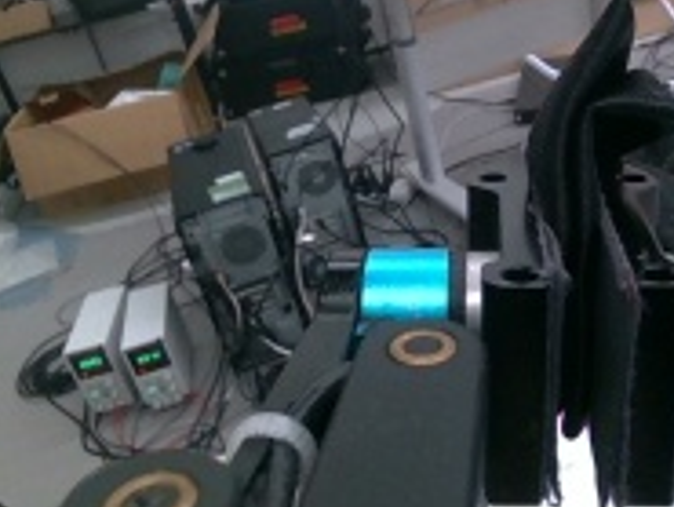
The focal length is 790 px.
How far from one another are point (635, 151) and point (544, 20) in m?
1.931

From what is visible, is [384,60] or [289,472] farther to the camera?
[384,60]

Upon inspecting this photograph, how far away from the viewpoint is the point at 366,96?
2832 millimetres

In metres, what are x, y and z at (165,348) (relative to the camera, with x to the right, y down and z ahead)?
(-0.304, 0.169, 1.543)

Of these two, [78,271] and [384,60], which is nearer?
[78,271]

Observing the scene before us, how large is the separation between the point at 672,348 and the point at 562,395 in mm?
18

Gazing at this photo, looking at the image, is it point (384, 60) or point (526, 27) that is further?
point (384, 60)

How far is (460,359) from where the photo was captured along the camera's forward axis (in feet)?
0.237

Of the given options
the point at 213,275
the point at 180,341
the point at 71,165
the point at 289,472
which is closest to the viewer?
the point at 289,472

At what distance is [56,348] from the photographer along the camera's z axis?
1.874 meters

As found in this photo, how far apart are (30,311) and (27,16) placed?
43.34 inches

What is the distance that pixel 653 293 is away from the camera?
78 mm

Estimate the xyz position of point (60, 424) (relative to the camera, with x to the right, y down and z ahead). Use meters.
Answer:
(-0.521, 0.325, 1.670)

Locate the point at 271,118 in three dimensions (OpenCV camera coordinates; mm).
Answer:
(-142, -307, 1816)

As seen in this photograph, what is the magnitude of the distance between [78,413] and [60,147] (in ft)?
3.144

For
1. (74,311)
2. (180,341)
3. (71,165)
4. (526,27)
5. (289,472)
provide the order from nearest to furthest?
(289,472)
(180,341)
(526,27)
(74,311)
(71,165)

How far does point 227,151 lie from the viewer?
5.425ft

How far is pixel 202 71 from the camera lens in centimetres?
261.8

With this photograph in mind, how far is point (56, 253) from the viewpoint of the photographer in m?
2.314

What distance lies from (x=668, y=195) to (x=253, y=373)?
1.491 metres

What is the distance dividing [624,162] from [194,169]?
1555 mm

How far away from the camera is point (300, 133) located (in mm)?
1697

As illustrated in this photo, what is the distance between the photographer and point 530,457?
8.7cm
